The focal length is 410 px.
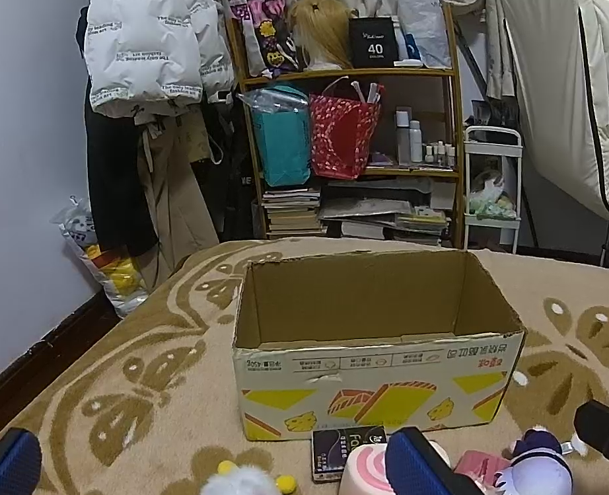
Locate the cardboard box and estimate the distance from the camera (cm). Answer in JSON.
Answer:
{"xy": [377, 390], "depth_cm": 31.1}

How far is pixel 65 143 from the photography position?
119.2 centimetres

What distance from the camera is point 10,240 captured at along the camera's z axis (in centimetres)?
99.7

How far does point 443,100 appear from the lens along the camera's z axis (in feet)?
4.542

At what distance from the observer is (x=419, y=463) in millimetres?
88

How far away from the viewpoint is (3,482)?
60 millimetres

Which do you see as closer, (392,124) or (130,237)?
(130,237)

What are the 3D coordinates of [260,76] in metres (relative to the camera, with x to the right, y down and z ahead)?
(-0.115, -0.548, 1.222)

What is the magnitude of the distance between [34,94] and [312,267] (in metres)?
1.186

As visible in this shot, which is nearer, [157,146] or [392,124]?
[157,146]

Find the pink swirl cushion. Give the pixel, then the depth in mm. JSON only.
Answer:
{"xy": [365, 476], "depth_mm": 247}

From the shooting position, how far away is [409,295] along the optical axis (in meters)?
0.439

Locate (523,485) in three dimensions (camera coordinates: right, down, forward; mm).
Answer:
(178, 164, 238)

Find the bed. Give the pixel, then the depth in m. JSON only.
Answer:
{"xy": [88, 476], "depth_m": 0.301}

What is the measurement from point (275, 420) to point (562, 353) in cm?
36.7

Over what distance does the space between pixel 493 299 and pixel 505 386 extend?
82 millimetres

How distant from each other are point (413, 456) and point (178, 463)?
29.3 cm

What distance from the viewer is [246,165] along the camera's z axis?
1405mm

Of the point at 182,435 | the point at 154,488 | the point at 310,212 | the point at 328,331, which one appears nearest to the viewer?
the point at 154,488

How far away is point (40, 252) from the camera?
43.71 inches
